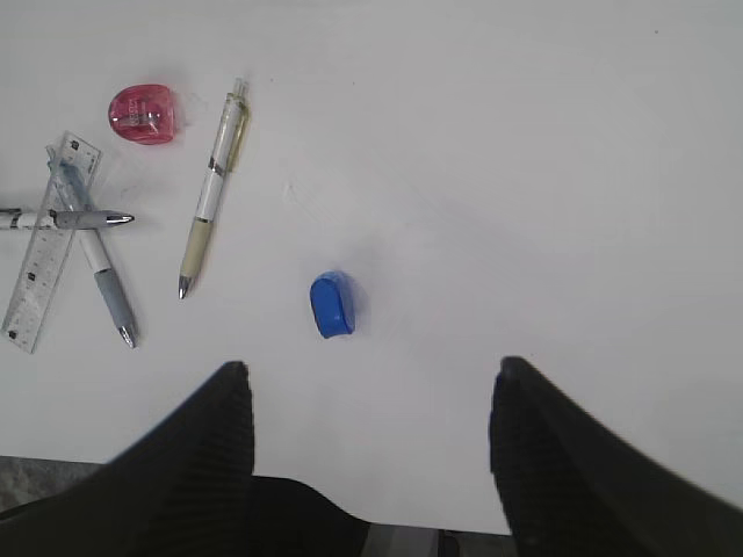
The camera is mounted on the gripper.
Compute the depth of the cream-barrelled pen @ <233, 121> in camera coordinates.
37.0 cm
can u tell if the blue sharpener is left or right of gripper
left
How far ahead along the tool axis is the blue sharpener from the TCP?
19.6 cm
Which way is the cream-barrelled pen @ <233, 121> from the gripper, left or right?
left
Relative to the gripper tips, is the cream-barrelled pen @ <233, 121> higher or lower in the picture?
higher
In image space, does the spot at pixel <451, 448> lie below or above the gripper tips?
below
